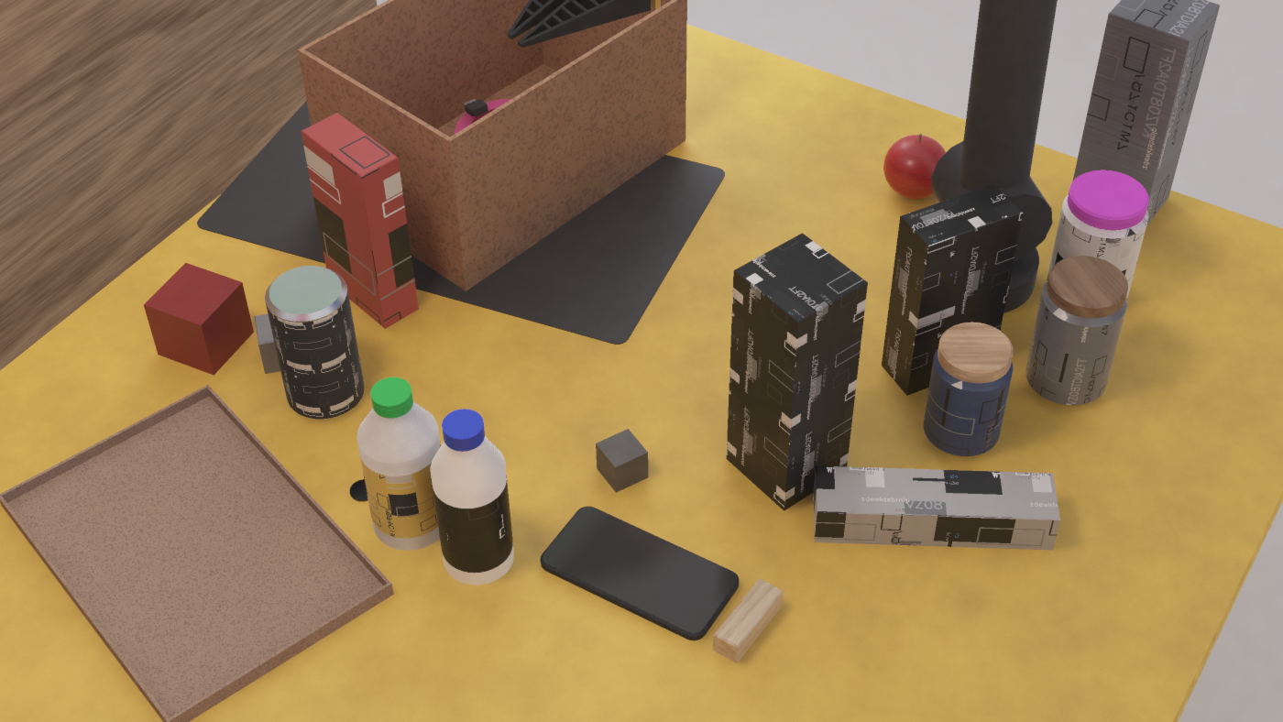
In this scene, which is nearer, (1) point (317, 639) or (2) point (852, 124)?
(1) point (317, 639)

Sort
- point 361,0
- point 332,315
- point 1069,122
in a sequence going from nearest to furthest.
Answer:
1. point 332,315
2. point 361,0
3. point 1069,122

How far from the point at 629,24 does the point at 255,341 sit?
47.8 cm

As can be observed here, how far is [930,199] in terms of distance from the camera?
1.649 m

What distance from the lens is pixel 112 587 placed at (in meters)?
1.321

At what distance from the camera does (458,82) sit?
1.718 m

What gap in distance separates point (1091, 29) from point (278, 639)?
215.9 centimetres

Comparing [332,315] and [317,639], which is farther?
[332,315]

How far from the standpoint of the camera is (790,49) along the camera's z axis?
2961 millimetres

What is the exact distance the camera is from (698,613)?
4.240 ft

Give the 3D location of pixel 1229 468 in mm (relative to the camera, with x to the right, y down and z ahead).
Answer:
(479, 88, 1401)

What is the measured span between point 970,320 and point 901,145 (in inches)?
10.08

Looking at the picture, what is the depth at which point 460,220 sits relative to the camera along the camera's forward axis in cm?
150.3

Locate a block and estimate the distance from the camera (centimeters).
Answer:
[621,460], 137.3 centimeters

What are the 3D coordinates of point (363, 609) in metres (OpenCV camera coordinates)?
(-0.211, 0.189, 1.303)

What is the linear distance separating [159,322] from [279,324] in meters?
0.159

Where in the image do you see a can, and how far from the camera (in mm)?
[315,342], 1381 mm

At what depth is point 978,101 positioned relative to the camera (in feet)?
4.611

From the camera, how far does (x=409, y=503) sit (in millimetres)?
1310
